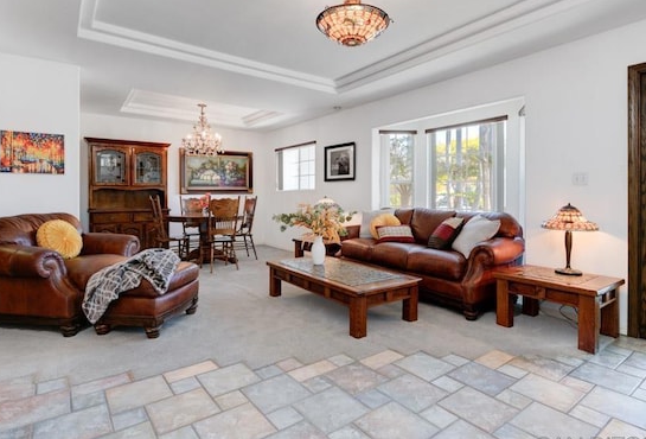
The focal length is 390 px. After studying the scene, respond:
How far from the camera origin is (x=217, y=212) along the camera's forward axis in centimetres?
576

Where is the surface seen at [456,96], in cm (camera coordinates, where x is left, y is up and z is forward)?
(-154, 141, 441)

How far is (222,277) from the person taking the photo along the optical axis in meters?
5.24

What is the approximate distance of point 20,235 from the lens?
137 inches

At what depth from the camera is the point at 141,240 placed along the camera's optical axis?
668 centimetres

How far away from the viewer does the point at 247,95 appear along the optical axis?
537 centimetres

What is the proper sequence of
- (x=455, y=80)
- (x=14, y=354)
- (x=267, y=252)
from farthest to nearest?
(x=267, y=252) → (x=455, y=80) → (x=14, y=354)

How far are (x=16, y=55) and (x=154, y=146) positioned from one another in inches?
117

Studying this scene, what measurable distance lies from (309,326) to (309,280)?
0.42 meters

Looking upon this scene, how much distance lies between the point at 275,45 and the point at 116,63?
5.51 feet

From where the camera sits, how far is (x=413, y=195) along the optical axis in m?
5.68

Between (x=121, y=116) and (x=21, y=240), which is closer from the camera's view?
(x=21, y=240)

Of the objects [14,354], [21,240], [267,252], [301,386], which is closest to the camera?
[301,386]

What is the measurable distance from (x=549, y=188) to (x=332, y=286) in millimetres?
2214

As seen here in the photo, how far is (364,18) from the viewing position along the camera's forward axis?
7.99 feet

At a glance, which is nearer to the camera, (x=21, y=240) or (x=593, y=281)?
(x=593, y=281)

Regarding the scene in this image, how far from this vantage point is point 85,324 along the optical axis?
3.40 meters

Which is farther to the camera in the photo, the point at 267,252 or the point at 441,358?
the point at 267,252

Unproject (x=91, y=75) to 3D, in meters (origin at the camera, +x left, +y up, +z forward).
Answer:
(2.60, 1.63, 4.53)

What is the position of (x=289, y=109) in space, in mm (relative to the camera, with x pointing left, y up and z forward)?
(517, 1741, 6209)

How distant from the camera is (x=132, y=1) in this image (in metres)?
3.04

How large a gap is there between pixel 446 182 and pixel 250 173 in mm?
4286

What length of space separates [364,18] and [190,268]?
96.6 inches
